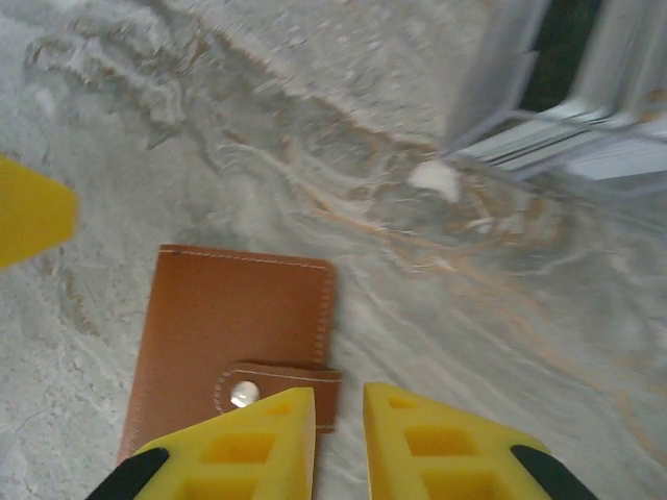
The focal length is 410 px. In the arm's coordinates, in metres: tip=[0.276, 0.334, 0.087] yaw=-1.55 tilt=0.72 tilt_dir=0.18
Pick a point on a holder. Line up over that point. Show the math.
Holder: at (224, 314)
Where the gripper would land: (364, 385)
Error right in the image ≈ -0.051 m
Error up in the image ≈ 0.028 m
Image right, in the arm's axes = (cos(yaw), sin(yaw)) = (cos(-1.55), sin(-1.55)) = (0.021, -1.000)
Image up, in the arm's axes = (-sin(yaw), cos(yaw)) = (1.000, 0.021)
Move = error right × image right + error up × image up = -0.051 × (0.021, -1.000) + 0.028 × (1.000, 0.021) = (0.027, 0.052) m
New position = tip + move = (0.276, 0.334) + (0.027, 0.052) = (0.303, 0.386) m
Distance to move = √(0.027² + 0.052²) = 0.059 m
Lined up to begin with (within 0.02 m)? 0.059 ≥ 0.02, so no
